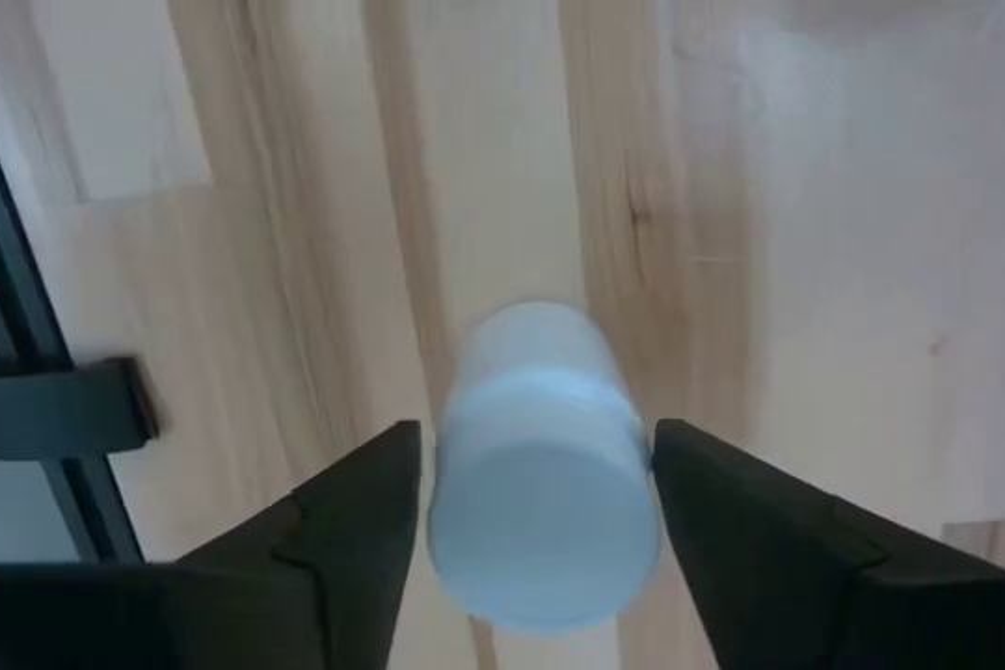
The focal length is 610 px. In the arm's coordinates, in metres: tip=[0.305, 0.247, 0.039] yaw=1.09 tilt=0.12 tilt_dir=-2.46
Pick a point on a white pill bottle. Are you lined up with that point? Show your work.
White pill bottle: at (544, 512)
Where the gripper would land: (541, 442)
Offset right in the picture ≈ 0.000 m
Offset up in the picture ≈ 0.000 m
Picture right, in the arm's axes = (cos(yaw), sin(yaw)) = (cos(1.09), sin(1.09)) = (0.462, 0.887)
Picture up, in the arm's axes = (-sin(yaw), cos(yaw)) = (-0.887, 0.462)
Move = offset right · picture right + offset up · picture up = 0.000 · (0.462, 0.887) + 0.000 · (-0.887, 0.462) = (0.000, 0.000) m
Goal = tip + move = (0.305, 0.247) + (0.000, 0.000) = (0.305, 0.247) m
Length of the move = √(0.000² + 0.000²) = 0.000 m
Lined up (within 0.02 m)? 0.000 < 0.02, so yes
